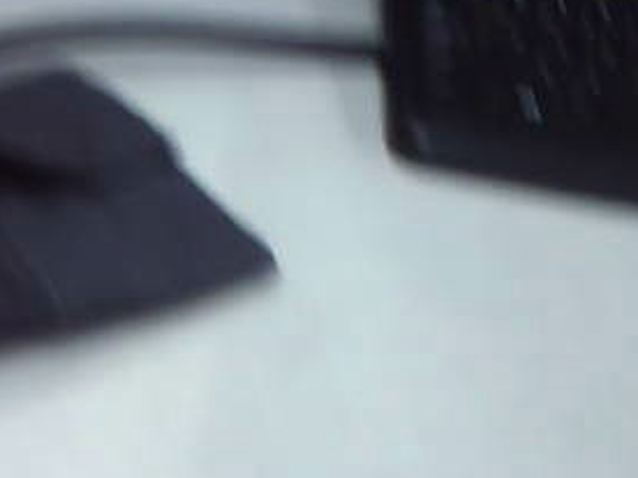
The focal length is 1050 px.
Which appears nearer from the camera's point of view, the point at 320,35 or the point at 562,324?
the point at 562,324

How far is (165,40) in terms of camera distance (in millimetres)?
389

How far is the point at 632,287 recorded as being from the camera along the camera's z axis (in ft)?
1.053

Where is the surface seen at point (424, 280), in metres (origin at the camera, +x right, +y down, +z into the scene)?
(0.031, 0.012, 0.307)

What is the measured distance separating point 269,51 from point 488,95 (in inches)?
3.57

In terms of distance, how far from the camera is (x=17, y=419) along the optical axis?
24.6 centimetres

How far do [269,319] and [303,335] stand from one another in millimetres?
10

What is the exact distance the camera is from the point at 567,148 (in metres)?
0.353

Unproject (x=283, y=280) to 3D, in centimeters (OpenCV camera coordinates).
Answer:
(-1.0, 1.1, 29.7)

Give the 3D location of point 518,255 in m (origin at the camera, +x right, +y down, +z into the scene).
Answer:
(0.062, 0.005, 0.325)

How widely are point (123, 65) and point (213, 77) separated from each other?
31 mm

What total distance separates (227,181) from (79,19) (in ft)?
0.375

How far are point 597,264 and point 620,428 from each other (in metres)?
0.072

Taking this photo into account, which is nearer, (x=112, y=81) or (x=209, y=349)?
(x=209, y=349)

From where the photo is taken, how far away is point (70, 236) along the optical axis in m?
0.280

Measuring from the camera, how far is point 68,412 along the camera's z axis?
24.9cm

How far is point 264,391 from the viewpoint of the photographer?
263 millimetres

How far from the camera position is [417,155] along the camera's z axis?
0.352m

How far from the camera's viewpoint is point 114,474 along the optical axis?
9.32 inches

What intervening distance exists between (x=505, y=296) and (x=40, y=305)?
129mm
